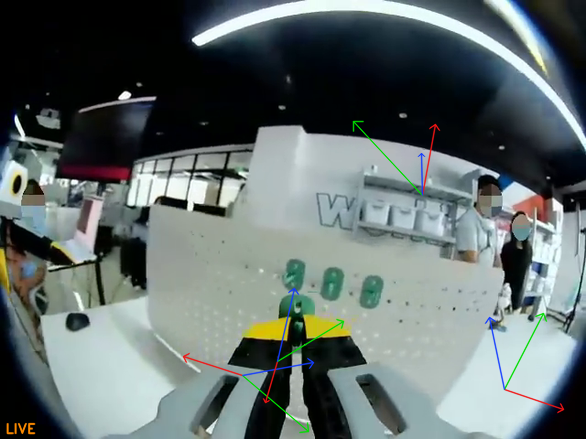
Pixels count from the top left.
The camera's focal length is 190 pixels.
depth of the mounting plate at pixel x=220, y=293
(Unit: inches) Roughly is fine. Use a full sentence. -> From where the picture was taken, the mounting plate at pixel x=220, y=293 is about 12 inches away.
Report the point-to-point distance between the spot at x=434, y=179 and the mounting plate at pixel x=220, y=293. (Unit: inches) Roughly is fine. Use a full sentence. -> The spot at x=434, y=179 and the mounting plate at pixel x=220, y=293 sit about 117 inches from each other.
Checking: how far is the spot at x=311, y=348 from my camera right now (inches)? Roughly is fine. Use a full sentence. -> Along the camera's viewing axis, the spot at x=311, y=348 is 3 inches out.
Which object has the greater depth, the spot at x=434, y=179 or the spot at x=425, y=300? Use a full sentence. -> Comparing the spot at x=434, y=179 with the spot at x=425, y=300, the object at greater depth is the spot at x=434, y=179.
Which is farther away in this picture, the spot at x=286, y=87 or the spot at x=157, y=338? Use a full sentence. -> For the spot at x=286, y=87 versus the spot at x=157, y=338, the deeper object is the spot at x=286, y=87.
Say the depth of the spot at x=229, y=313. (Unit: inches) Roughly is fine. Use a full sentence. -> The z-distance from the camera to the spot at x=229, y=313 is 11 inches.
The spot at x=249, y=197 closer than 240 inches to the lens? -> Yes
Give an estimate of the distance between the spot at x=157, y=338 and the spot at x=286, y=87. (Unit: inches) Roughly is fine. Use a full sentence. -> The distance separating the spot at x=157, y=338 and the spot at x=286, y=87 is roughly 100 inches.
